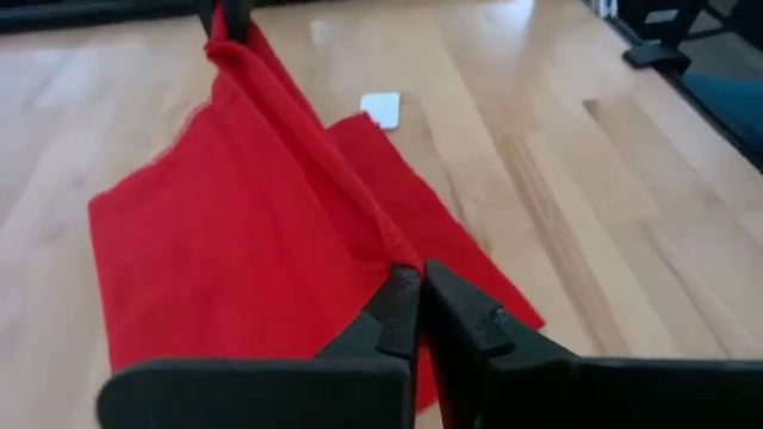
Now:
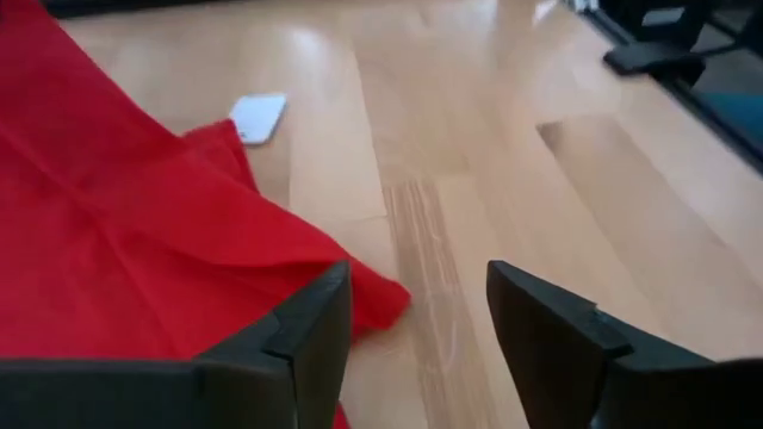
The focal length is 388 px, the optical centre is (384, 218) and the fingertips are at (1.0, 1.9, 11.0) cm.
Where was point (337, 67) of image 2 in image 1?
[436, 59]
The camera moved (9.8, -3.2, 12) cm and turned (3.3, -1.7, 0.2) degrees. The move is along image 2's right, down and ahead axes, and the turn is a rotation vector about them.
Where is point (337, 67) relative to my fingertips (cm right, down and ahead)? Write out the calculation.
Match in image 1: (436, 59)
Lens distortion: small
Corrected for the turn = (436, 59) rotated by (-3.3, 1.7, -0.2) degrees = (446, 84)
Shift in x = 446 - 337 = 109 px
Pixels from centre = 446 - 384 = 62 px
Depth = (focal length · move right - pixels from centre · move ahead) / shift = (388 · 9.8 - 62 · 12) / 109 = (3802.4 - 744) / 109 = 3058.4 / 109 = 28.1 cm
Right of the camera = (x - centre x) · depth / focal length = (337 - 384) · 28.1 / 388 = -3.4 cm
Down from the camera = (y - centre y) · depth / focal length = (67 - 218) · 28.1 / 388 = -10.9 cm
From the fingertips = (right, down, depth) - fingertips = (-3.4, -10.9, 28.1) - (1.0, 1.9, 11.0) = (-4.4, -12.8, 17.1) cm
If I closed now, would that point be between the fingertips? no
